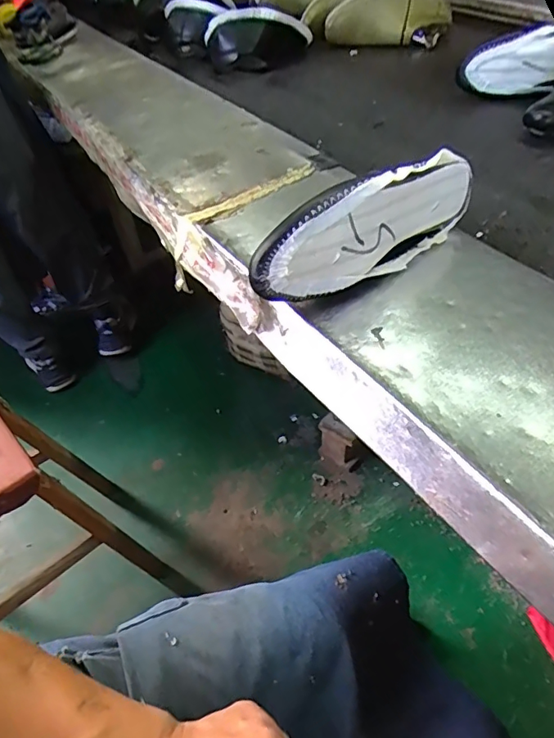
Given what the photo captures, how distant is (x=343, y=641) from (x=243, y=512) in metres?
0.682

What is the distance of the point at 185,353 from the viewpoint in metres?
1.488

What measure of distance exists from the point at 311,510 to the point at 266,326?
69.4 cm

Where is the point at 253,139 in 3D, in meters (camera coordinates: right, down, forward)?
(-0.040, -0.345, 0.813)

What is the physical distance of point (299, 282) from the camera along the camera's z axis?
48.6 centimetres

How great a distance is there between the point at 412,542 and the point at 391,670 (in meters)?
0.607

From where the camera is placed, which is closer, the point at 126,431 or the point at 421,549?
the point at 421,549

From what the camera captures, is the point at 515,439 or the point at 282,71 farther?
the point at 282,71

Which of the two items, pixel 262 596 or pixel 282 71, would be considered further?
pixel 282 71

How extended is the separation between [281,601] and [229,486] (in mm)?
708

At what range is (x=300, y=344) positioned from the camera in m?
0.499

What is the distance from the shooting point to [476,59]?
94.3 centimetres

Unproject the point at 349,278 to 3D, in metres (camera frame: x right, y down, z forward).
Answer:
(0.069, -0.086, 0.512)

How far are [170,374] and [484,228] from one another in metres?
0.985

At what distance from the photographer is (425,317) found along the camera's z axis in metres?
0.491

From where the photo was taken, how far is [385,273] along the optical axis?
0.536 m

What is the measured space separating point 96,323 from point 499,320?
1.211m

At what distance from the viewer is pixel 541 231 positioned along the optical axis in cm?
65.8

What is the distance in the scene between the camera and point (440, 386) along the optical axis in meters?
0.424

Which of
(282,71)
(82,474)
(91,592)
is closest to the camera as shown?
(91,592)

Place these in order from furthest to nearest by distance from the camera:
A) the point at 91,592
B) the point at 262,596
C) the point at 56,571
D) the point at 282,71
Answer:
the point at 282,71 → the point at 91,592 → the point at 56,571 → the point at 262,596

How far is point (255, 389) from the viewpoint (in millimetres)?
1391

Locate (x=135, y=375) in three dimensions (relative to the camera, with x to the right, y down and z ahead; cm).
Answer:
(-42.4, 2.4, 146.6)
